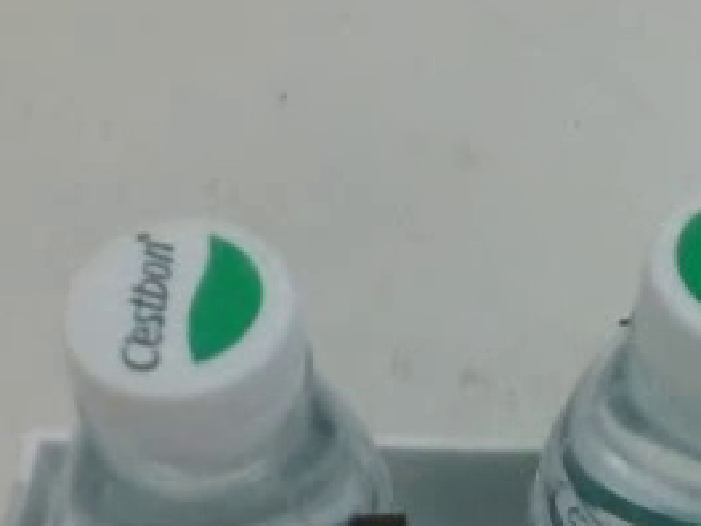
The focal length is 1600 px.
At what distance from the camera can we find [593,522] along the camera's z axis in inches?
10.44

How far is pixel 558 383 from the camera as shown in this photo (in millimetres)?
456

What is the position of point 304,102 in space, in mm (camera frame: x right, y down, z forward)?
(-15, -54, 546)

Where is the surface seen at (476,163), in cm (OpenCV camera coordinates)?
(4.1, -3.2, 52.2)

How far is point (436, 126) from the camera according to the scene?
1.756 ft

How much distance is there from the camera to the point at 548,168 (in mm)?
519

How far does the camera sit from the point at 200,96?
54.8 centimetres

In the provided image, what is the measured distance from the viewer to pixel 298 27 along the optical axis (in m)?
0.57

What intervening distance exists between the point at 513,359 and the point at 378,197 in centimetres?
7.9

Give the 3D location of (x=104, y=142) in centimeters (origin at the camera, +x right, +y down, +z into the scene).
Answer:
(-7.9, -3.9, 53.5)

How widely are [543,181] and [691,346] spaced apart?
284 mm

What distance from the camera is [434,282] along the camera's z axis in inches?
19.17

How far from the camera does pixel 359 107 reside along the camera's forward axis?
543 millimetres

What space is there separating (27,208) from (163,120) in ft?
0.18

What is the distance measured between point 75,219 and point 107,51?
80 mm

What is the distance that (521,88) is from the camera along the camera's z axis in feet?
1.79

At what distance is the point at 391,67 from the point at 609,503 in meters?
0.32
